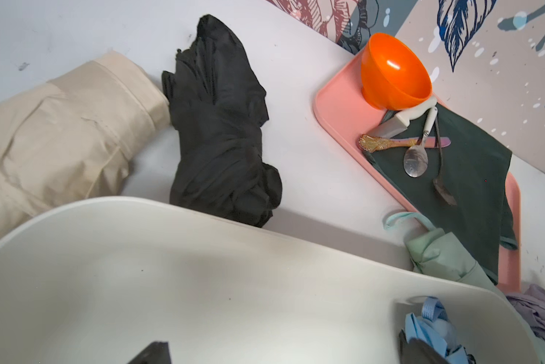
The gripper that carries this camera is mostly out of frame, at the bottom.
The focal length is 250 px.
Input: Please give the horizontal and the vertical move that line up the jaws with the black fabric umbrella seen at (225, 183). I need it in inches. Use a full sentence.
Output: To center the black fabric umbrella seen at (225, 183) on the tool axis, the gripper moves 1.7 inches to the left and 1.0 inches up.
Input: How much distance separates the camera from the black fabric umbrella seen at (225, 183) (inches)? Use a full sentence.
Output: Looking through the camera, the black fabric umbrella seen at (225, 183) is about 6.7 inches away.
